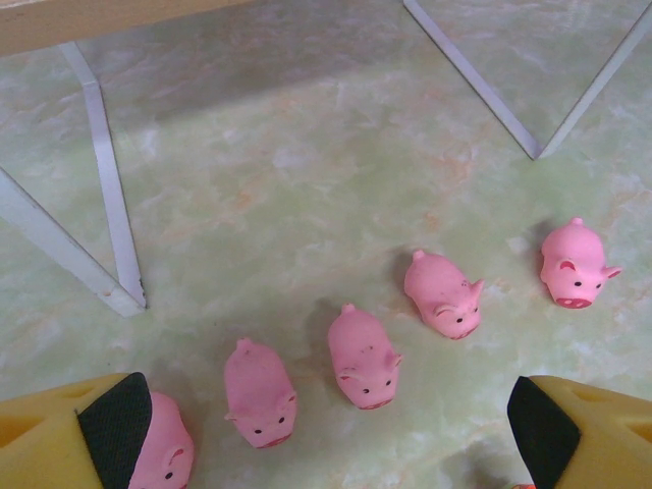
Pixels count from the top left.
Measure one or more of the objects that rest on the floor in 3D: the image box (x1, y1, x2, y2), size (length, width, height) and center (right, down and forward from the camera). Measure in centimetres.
- pink pig toy: [224, 338, 297, 448]; [4.7, 3.0, 2.5]; [-3.1, 7.2, 19.2] cm
- pink pig toy: [328, 304, 402, 410]; [4.8, 3.1, 2.9]; [1.7, 5.7, 20.0] cm
- pink pig toy: [404, 250, 484, 339]; [4.7, 3.2, 2.7]; [6.1, 2.9, 21.6] cm
- pink pig toy: [540, 217, 622, 309]; [4.3, 3.6, 2.8]; [13.9, 1.3, 22.6] cm

